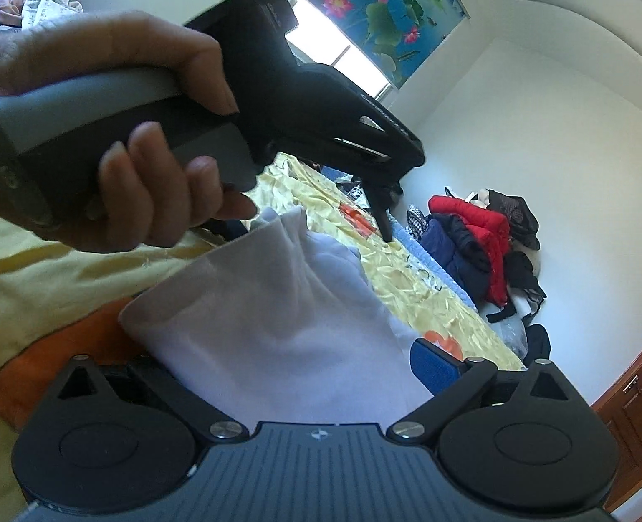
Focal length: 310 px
Say the depth of point <456, 28>. Answer in meters. Round it. Answer in a sentence.
The z-distance from the camera to point <456, 28> is 2.0 m.
Depth reading at point <229, 106>? Answer in meters. Round it. Answer in a sentence.
The estimated depth of point <229, 106> from the camera is 0.1 m.
I'm trying to figure out how much farther back point <339, 67> is than point <455, 221>. Any idea? Answer in meters. Round it. Answer in a sentence.
In this image, point <339, 67> is behind point <455, 221> by roughly 0.5 m.
Can you tell if point <489, 244> is more than 3.2 m away from the camera?
no
I'd like to know the distance between point <213, 472> and point <489, 244>. Answer in meters. Round it. Answer in a sentence.
The distance from point <213, 472> to point <489, 244> is 1.6 m.
